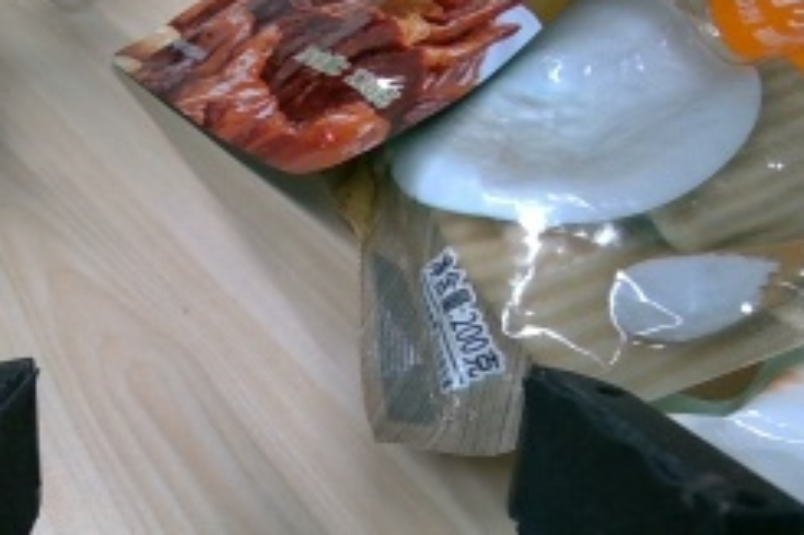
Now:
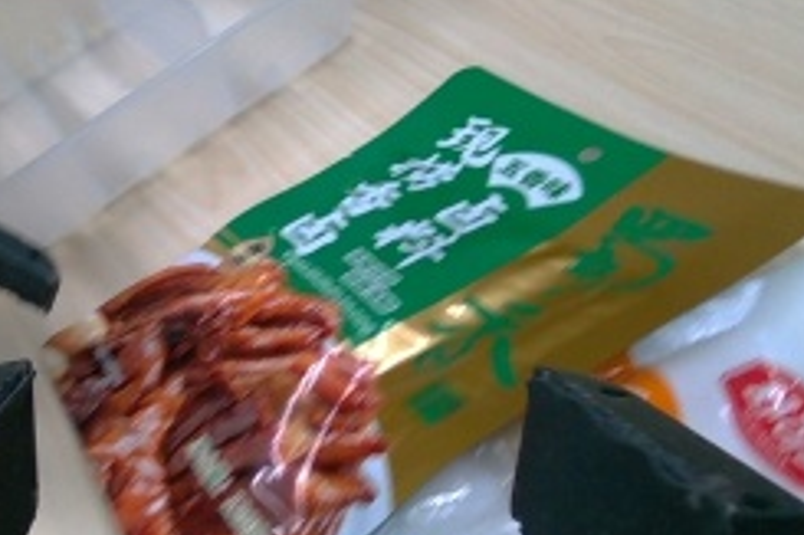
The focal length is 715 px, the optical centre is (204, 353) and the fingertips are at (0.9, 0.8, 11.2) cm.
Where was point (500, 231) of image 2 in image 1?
out of view
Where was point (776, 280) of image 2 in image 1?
out of view
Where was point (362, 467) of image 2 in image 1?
[495, 22]
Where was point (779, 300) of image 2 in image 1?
out of view
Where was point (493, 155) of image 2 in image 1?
out of view
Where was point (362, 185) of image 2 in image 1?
out of view
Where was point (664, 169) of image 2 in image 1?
out of view
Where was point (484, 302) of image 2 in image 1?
out of view
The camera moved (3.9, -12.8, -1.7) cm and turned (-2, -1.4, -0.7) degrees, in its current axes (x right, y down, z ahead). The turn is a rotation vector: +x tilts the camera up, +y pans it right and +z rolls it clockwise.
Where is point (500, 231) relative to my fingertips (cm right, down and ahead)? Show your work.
Match in image 1: out of view, so can't triangulate
Estimated depth: about 25.0 cm
Right of the camera = (x - centre x) * depth / focal length = (500 - 204) * 25.0 / 715 = 10.3 cm
Down from the camera = (y - centre y) * depth / focal length = (231 - 353) * 25.0 / 715 = -4.3 cm
Offset = (right, down, depth) - fingertips = (10.3, -4.3, 25.0) - (0.9, 0.8, 11.2) = (9.4, -5.1, 13.8) cm
Between the fingers? no
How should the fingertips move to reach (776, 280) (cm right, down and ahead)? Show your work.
Match in image 1: out of view, so can't triangulate
Estimated depth: about 20.6 cm
Right of the camera: about 16.7 cm
Down from the camera: about -2.1 cm
Offset = (right, down, depth) - fingertips = (16.7, -2.1, 20.6) - (0.9, 0.8, 11.2) = (15.8, -2.9, 9.4) cm
Between the fingers? no
